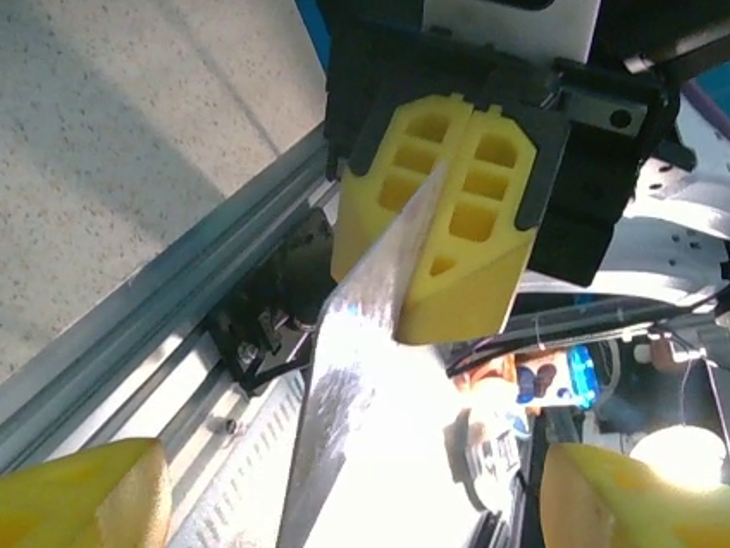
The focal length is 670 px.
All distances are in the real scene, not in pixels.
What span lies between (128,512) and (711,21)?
9.54 inches

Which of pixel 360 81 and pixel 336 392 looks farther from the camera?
pixel 360 81

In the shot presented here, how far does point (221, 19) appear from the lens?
53.4 centimetres

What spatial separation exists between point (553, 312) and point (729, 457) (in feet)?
0.88

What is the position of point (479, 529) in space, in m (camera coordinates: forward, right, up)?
(0.821, 0.136, -0.303)

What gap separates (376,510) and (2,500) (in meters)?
0.56

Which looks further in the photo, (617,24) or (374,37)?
(617,24)

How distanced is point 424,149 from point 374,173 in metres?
0.01

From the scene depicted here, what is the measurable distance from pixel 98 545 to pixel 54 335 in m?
0.29

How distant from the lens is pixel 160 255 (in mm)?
417

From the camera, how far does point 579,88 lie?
0.649 feet

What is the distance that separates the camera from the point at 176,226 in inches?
17.16

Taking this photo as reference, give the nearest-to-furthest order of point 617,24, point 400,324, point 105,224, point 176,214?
point 400,324
point 617,24
point 105,224
point 176,214

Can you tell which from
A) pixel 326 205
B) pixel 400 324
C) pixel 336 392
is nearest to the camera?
pixel 336 392

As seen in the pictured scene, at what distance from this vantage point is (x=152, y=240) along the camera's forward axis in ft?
1.36

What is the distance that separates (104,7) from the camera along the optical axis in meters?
0.41

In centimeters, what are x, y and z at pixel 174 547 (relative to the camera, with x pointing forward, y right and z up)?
(37.6, -10.5, -15.0)

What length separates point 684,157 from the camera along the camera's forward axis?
333 millimetres

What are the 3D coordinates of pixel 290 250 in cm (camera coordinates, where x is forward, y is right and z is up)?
(52.1, -5.9, 1.9)

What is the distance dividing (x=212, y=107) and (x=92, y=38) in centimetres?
11.5

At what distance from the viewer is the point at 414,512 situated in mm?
672

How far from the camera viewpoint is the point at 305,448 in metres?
0.09

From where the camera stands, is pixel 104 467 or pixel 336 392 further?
pixel 336 392
